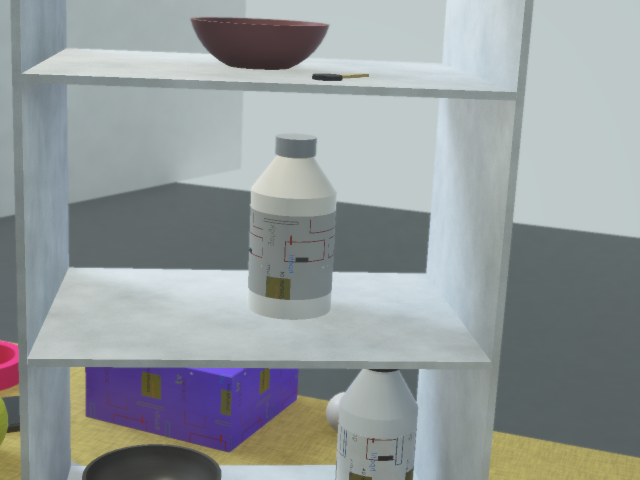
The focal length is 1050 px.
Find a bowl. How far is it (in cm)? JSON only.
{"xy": [259, 41], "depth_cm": 69.5}
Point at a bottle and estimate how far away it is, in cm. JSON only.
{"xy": [377, 428], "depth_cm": 78.5}
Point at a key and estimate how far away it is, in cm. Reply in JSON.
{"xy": [337, 77], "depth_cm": 66.7}
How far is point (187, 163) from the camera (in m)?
5.825
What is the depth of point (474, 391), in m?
0.739
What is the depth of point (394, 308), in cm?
80.2
